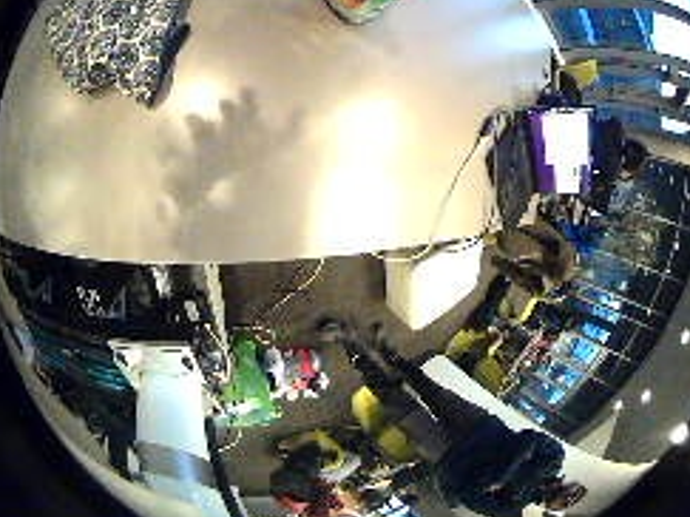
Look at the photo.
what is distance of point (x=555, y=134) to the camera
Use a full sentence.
Point (x=555, y=134) is at a depth of 36.5 cm.

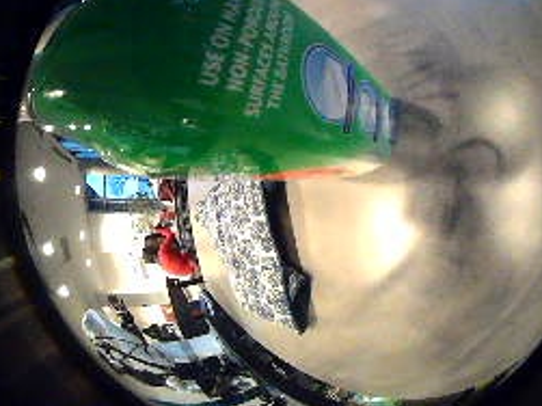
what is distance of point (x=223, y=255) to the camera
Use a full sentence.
Point (x=223, y=255) is at a depth of 32.6 cm.

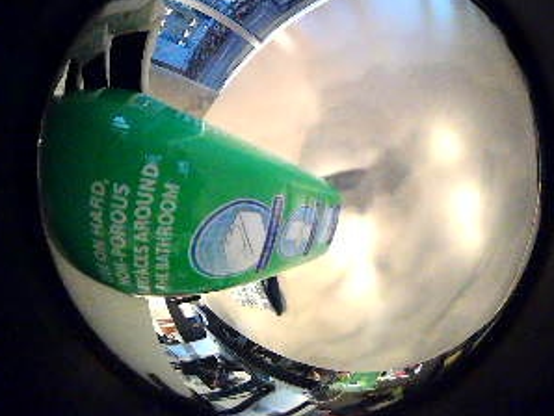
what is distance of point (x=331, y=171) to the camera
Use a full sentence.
Point (x=331, y=171) is at a depth of 18.2 cm.

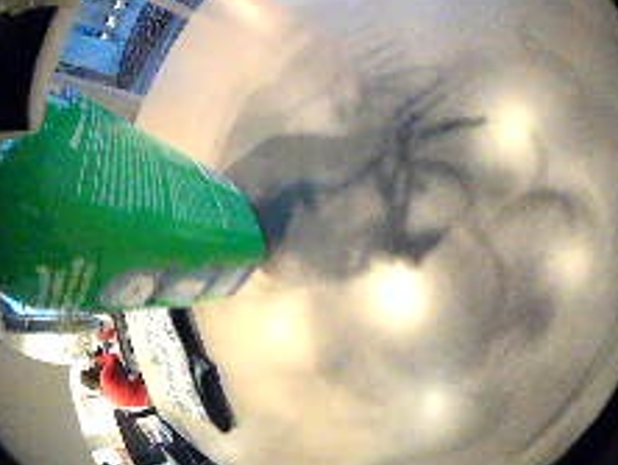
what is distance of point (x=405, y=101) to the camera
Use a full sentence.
Point (x=405, y=101) is at a depth of 9.8 cm.

